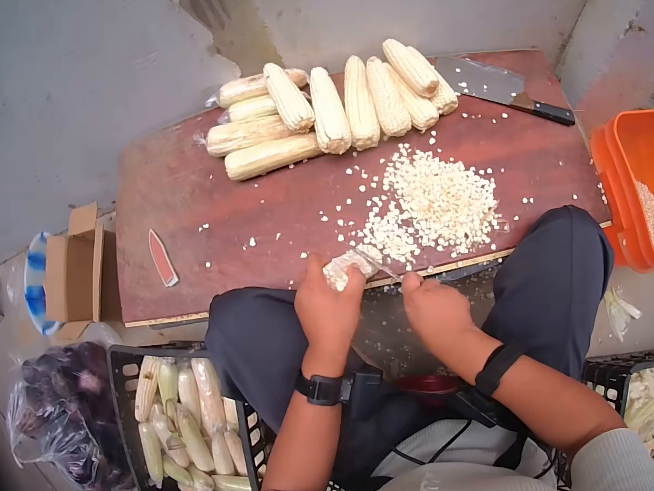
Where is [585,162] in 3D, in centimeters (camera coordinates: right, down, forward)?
(49.3, -15.8, 47.4)

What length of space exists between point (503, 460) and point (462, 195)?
1.310 ft

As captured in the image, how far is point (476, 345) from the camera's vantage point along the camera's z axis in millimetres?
337

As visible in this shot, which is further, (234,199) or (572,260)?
(234,199)

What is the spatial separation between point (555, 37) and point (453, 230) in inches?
20.67

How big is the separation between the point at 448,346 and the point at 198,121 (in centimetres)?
60.6

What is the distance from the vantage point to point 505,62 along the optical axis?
1.679 ft

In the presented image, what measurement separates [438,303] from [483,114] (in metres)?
0.365

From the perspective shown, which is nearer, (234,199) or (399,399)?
(399,399)

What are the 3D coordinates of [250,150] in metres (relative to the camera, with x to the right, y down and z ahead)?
(-0.127, -0.153, 0.513)

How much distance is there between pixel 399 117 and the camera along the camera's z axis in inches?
18.99

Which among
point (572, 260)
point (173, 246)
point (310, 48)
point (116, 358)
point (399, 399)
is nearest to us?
point (572, 260)

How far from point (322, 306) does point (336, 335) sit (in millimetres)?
37

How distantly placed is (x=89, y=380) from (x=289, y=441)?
76.8 cm

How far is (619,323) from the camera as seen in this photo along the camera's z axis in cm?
62.6

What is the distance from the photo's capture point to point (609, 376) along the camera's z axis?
1.561ft

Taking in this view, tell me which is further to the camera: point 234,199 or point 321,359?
point 234,199

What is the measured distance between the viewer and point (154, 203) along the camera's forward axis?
0.595m

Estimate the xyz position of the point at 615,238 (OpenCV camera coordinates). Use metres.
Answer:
(0.543, -0.008, 0.447)

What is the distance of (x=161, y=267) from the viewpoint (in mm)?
564

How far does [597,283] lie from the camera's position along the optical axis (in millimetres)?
357

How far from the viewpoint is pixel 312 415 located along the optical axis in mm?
345

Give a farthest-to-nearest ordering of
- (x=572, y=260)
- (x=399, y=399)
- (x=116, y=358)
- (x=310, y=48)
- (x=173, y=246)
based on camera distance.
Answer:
(x=116, y=358)
(x=173, y=246)
(x=310, y=48)
(x=399, y=399)
(x=572, y=260)
